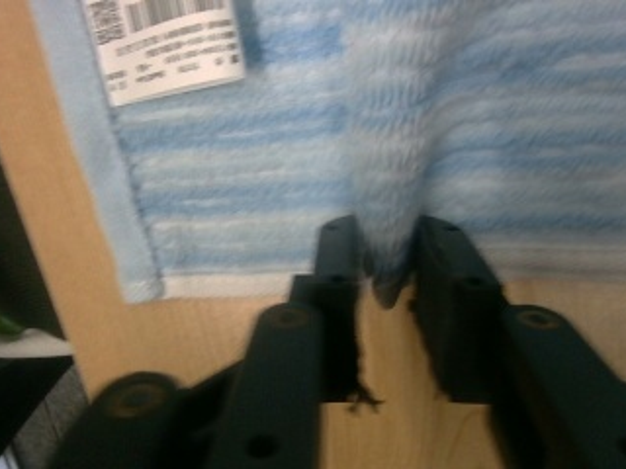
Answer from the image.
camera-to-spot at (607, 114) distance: 96 mm
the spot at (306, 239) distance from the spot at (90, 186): 67 mm
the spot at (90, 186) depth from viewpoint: 126 mm
